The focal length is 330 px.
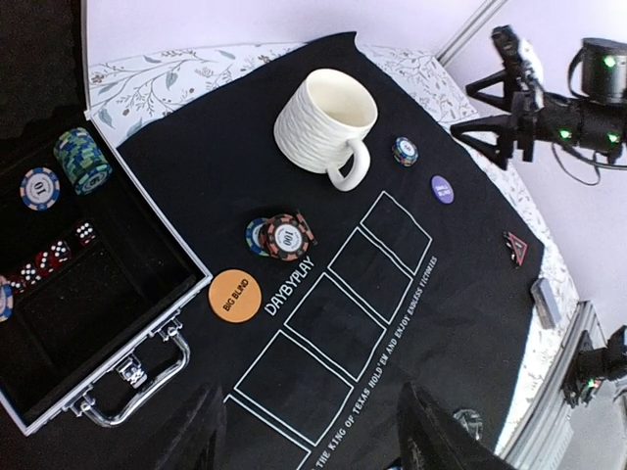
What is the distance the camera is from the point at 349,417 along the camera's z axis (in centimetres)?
29.0

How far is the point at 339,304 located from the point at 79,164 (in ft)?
0.921

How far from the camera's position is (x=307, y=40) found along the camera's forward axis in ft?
1.641

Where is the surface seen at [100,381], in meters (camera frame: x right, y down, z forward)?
(-0.169, 0.121, 0.213)

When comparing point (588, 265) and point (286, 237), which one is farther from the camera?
point (588, 265)

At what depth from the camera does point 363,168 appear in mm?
340

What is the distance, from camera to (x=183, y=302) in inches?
9.62

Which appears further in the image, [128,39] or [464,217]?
[464,217]

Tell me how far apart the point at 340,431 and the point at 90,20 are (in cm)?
50.7

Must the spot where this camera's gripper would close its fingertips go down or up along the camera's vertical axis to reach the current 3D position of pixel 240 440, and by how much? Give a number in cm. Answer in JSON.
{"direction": "down", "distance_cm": 12.6}

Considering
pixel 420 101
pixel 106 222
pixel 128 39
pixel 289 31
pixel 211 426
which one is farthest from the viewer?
pixel 420 101

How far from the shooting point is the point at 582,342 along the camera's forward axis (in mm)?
527

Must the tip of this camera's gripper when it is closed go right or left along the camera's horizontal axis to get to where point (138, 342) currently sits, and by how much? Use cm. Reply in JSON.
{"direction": "left", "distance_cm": 12.8}

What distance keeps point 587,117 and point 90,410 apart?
1.730 ft

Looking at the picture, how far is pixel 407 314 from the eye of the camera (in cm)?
36.7

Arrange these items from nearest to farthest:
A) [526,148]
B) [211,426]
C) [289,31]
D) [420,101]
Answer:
[211,426] → [526,148] → [289,31] → [420,101]

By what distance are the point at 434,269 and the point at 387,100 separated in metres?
0.295

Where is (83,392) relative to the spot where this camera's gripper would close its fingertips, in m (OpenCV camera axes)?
(-0.165, 0.065, 0.090)

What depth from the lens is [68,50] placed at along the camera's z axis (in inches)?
7.40

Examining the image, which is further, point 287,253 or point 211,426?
point 287,253

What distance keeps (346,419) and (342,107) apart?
33.6 cm

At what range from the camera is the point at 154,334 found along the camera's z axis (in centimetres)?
22.6

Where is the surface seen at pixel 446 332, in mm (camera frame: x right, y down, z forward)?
(170, 127, 383)

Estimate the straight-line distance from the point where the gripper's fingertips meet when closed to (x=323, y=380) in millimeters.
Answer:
221

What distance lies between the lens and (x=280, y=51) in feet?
1.530

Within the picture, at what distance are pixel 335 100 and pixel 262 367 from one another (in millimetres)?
295

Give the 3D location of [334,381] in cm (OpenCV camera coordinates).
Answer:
(2.3, 14.5, 29.9)
